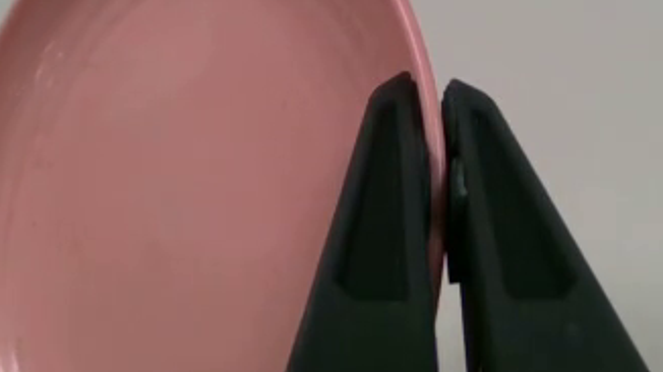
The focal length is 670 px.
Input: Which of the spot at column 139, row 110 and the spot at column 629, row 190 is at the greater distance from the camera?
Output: spot at column 629, row 190
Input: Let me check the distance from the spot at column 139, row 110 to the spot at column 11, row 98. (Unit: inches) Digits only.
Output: 1.5
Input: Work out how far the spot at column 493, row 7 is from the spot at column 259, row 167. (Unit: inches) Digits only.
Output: 16.6
